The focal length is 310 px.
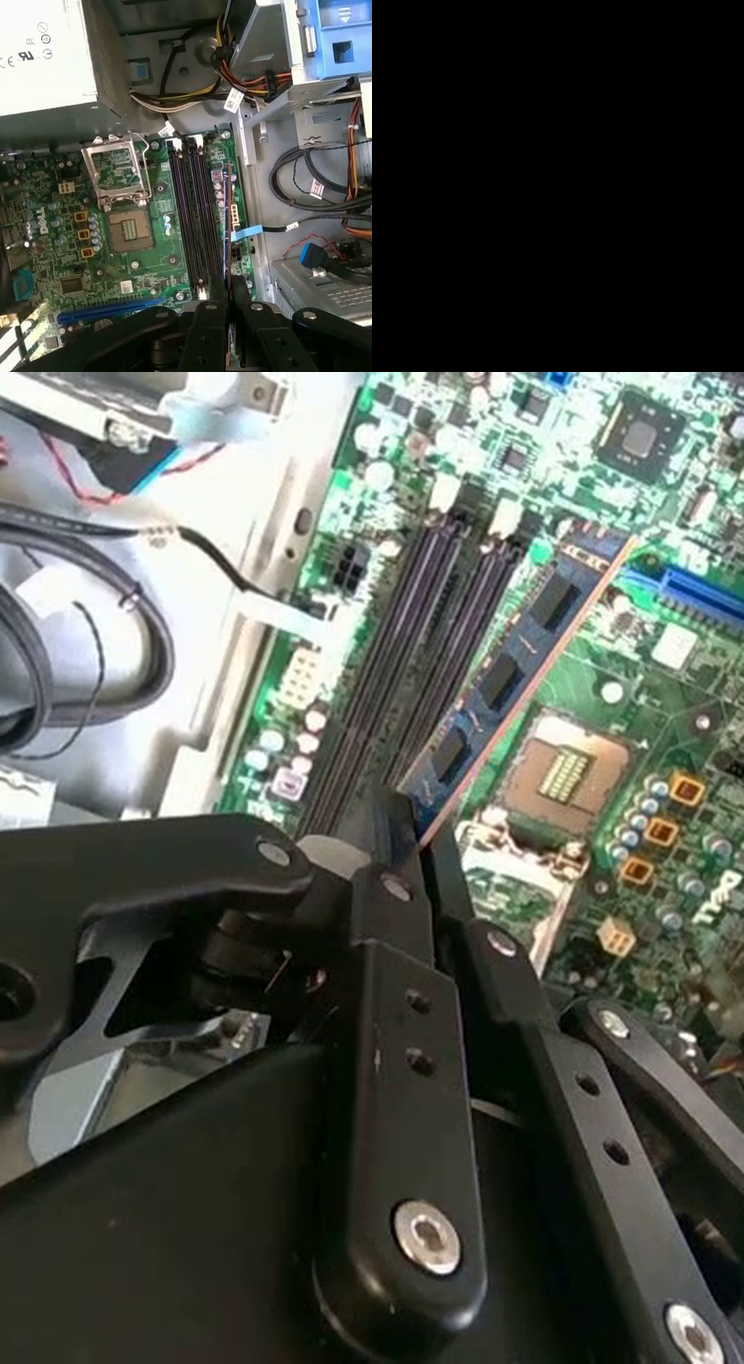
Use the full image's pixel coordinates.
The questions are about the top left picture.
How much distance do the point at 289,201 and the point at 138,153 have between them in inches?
6.36

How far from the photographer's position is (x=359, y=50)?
6.03 inches

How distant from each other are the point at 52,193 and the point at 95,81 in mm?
173

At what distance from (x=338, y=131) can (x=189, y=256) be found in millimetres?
184

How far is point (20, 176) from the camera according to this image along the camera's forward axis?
0.309 meters

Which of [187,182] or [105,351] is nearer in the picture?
[105,351]

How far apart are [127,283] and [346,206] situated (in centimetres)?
23.4

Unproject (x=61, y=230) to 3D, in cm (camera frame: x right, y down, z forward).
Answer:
(-12.4, 4.4, 31.2)

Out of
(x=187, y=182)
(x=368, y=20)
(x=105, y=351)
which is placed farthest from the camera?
(x=187, y=182)

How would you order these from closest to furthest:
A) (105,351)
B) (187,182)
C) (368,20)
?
(105,351)
(368,20)
(187,182)

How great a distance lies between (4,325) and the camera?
0.295 metres

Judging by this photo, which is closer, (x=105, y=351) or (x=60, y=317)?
(x=105, y=351)

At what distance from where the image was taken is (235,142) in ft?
1.035

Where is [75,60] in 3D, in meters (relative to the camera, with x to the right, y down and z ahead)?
(-0.058, -0.066, 0.165)

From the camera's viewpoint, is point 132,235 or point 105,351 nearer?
point 105,351

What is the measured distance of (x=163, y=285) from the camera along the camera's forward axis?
12.45 inches

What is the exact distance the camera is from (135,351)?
0.096m

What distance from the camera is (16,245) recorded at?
1.023 feet

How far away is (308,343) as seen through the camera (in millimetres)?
99

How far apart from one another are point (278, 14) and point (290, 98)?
1.89 inches

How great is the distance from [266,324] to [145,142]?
22.4 cm

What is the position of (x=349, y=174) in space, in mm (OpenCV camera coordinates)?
(146, -10, 264)

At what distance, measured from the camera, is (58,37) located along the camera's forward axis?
16.4cm
